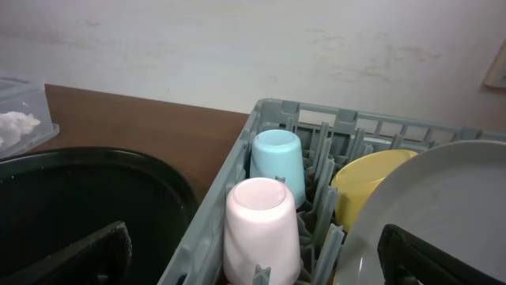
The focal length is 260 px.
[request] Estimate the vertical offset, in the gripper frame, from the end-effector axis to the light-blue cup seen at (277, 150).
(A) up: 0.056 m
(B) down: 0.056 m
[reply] B
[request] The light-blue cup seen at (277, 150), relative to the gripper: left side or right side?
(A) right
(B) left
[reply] A
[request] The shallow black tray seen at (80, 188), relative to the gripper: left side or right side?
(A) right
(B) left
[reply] B
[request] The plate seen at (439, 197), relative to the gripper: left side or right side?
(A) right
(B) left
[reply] A
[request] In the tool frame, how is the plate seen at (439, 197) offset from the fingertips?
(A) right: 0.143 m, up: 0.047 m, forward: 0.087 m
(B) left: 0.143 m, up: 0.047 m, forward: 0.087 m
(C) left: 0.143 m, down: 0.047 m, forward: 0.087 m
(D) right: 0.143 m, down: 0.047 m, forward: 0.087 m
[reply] D
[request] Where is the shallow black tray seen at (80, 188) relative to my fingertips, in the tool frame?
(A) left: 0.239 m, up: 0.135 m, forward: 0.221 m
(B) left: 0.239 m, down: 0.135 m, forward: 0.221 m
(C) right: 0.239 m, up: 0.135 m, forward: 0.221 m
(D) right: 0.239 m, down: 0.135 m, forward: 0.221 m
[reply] B
